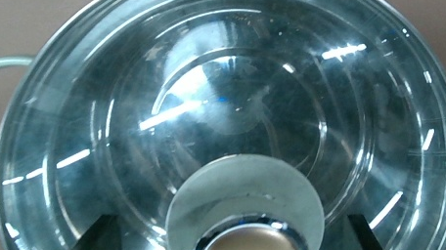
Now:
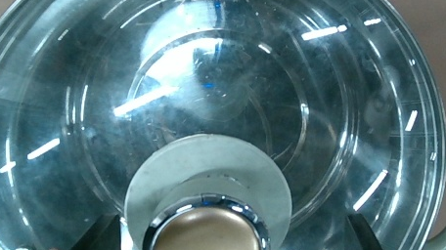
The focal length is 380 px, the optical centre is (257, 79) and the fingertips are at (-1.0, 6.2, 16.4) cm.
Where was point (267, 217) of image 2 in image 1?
[305, 234]
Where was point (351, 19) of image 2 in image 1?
[371, 37]
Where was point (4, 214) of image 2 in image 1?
[37, 218]
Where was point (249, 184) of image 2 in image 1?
[286, 202]
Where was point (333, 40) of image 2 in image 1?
[351, 58]
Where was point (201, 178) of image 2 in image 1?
[242, 196]
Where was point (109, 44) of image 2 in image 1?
[135, 61]
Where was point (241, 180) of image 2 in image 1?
[278, 198]
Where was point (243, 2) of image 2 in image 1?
[266, 22]
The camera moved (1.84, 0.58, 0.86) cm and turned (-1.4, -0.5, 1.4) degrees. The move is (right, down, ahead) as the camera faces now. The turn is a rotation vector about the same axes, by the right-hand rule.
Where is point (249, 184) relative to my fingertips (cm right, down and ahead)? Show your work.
In image 1: (286, 202)
Lens distortion: small
With the camera's turn undone = (286, 202) rotated by (1.4, 0.5, -1.4) degrees = (292, 191)
Disparity in x = 292 - 249 = 43 px
Pixels from centre = 292 - 257 = 35 px
Depth = (focal length × move right - pixels from centre × move ahead) / disparity = (380 × 1.84 - 35 × 0.86) / 43 = (699.2 - 30.1) / 43 = 669.1 / 43 = 15.6 cm
Right of the camera = (x - centre x) × depth / focal length = (249 - 257) × 15.6 / 380 = -0.3 cm
Down from the camera = (y - centre y) × depth / focal length = (184 - 79) × 15.6 / 380 = 4.3 cm
Offset = (right, down, depth) - fingertips = (-0.3, 4.3, 15.6) - (-1.0, 6.2, 16.4) = (0.7, -1.9, -0.8) cm
Is that point where the fingertips would close? no
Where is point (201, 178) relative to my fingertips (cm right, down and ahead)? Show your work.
In image 1: (242, 196)
Lens distortion: small
With the camera's turn undone = (242, 196) rotated by (1.4, 0.5, -1.4) degrees = (248, 186)
Disparity in x = 248 - 201 = 47 px
Pixels from centre = 248 - 257 = -9 px
Depth = (focal length × move right - pixels from centre × move ahead) / disparity = (380 × 1.84 - (-9) × 0.86) / 47 = (699.2 - (-7.74)) / 47 = 706.94 / 47 = 15.0 cm
Right of the camera = (x - centre x) × depth / focal length = (201 - 257) × 15.0 / 380 = -2.2 cm
Down from the camera = (y - centre y) × depth / focal length = (178 - 79) × 15.0 / 380 = 3.9 cm
Offset = (right, down, depth) - fingertips = (-2.2, 3.9, 15.0) - (-1.0, 6.2, 16.4) = (-1.2, -2.3, -1.4) cm
Is that point where the fingertips would close? no
